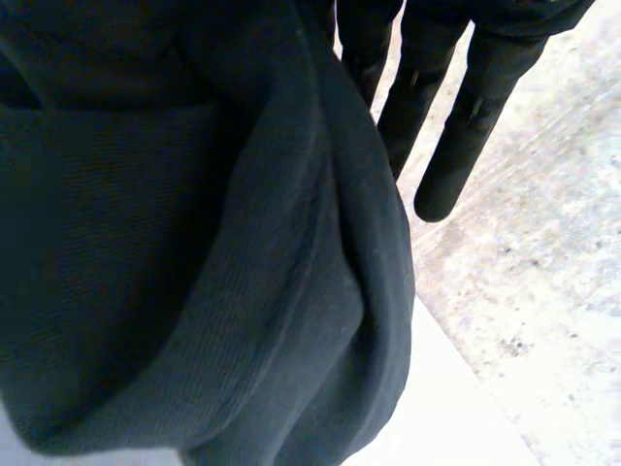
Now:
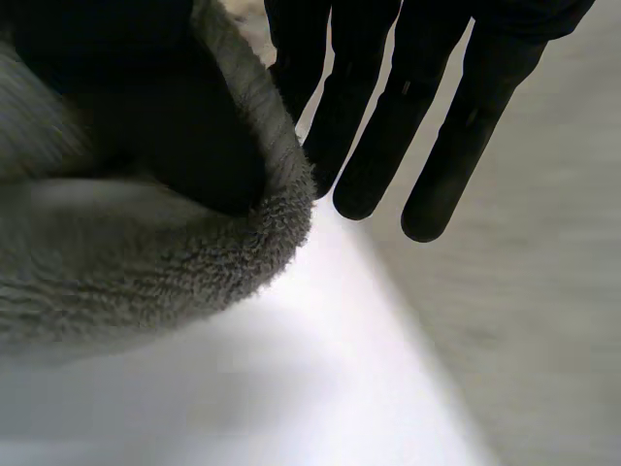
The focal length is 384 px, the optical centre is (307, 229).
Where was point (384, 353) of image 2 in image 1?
[445, 369]
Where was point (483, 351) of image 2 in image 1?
[511, 358]
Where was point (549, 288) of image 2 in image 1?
[564, 301]
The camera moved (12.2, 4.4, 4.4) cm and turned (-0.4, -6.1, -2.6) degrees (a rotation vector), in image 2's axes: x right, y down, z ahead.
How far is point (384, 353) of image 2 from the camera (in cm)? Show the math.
Same point in image 1: (445, 369)
Lens distortion: small
Without the rotation = (445, 369) rotated by (0.4, 6.1, 2.6) degrees = (486, 379)
Disparity in x = 486 - 384 = 102 px
Pixels from centre = 486 - 307 = 179 px
Depth = (focal length * move right - pixels from centre * move ahead) / disparity = (384 * 12.2 - 179 * 4.4) / 102 = (4684.8 - 787.6) / 102 = 3897.2 / 102 = 38.2 cm
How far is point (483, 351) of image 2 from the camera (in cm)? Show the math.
Same point in image 1: (511, 358)
Lens distortion: small
Without the rotation = (511, 358) rotated by (0.4, 6.1, 2.6) degrees = (560, 374)
Disparity in x = 560 - 483 = 77 px
Pixels from centre = 560 - 307 = 253 px
Depth = (focal length * move right - pixels from centre * move ahead) / disparity = (384 * 12.2 - 253 * 4.4) / 77 = (4684.8 - 1113.2) / 77 = 3571.6 / 77 = 46.4 cm
